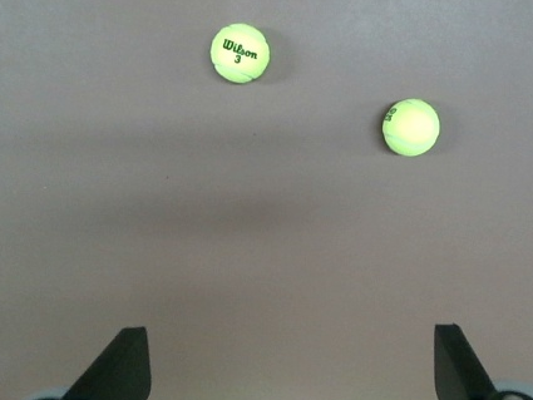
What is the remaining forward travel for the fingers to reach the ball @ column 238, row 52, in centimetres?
About 40.4cm.
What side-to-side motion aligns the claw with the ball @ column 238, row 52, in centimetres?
8.2cm left.
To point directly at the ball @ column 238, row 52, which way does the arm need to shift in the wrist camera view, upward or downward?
Up.
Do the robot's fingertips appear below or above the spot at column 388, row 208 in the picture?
Below.
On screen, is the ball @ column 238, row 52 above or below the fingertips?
Above.
